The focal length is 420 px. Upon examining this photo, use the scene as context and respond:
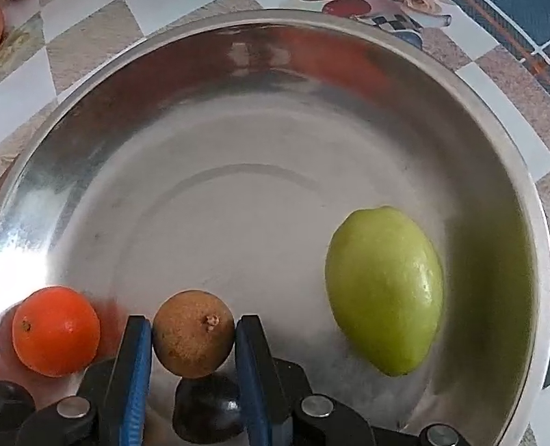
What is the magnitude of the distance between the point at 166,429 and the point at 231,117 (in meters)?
0.14

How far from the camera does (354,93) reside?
167mm

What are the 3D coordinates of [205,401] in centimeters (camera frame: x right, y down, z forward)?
(-2.2, 6.1, 13.2)

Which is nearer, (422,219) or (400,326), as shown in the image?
(400,326)

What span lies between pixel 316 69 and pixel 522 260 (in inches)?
4.38

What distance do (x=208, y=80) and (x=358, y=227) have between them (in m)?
0.10

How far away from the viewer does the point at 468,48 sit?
0.17 meters

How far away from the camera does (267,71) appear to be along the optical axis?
0.588 ft

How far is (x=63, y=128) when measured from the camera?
0.583 feet

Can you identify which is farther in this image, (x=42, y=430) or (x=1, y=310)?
(x=1, y=310)

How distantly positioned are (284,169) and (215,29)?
6.9cm

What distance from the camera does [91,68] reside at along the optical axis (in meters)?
0.23

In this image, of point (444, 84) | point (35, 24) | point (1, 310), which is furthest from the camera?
point (35, 24)

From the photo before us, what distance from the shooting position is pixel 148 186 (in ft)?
0.62

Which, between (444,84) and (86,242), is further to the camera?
(86,242)

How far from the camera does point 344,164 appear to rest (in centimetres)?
17.1

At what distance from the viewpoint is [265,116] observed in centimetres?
18.5

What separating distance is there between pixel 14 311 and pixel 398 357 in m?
0.17

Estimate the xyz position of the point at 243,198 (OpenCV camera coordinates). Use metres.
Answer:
(-0.013, -0.010, 0.178)

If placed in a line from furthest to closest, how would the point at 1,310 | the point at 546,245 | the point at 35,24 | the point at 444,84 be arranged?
the point at 35,24, the point at 1,310, the point at 444,84, the point at 546,245

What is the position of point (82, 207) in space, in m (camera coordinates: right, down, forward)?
(-0.094, -0.007, 0.191)

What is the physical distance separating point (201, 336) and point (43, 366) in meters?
0.09

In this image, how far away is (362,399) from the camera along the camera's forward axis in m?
0.14
